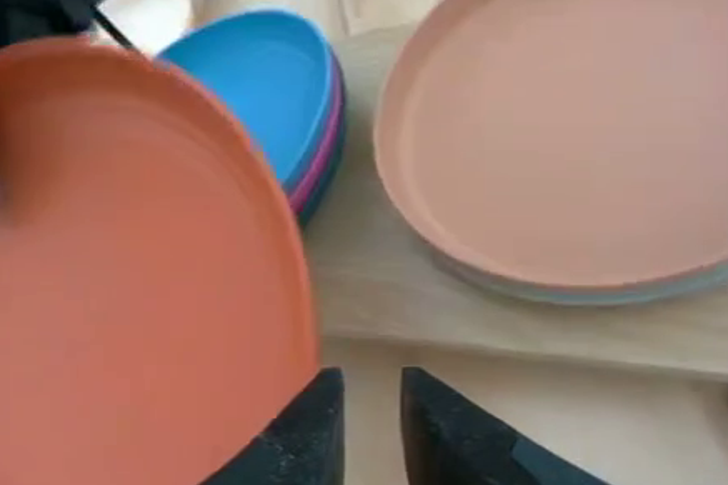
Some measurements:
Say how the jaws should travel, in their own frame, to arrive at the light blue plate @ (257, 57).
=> Left: 54 millimeters, then up: 75 millimeters, then forward: 263 millimeters.
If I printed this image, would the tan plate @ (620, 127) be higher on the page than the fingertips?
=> Yes.
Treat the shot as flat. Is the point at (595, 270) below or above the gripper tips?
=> Above.
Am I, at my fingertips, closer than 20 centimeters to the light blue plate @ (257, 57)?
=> No.
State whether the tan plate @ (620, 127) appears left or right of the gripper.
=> Right.
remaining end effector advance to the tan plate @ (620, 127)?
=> Around 161 millimeters.
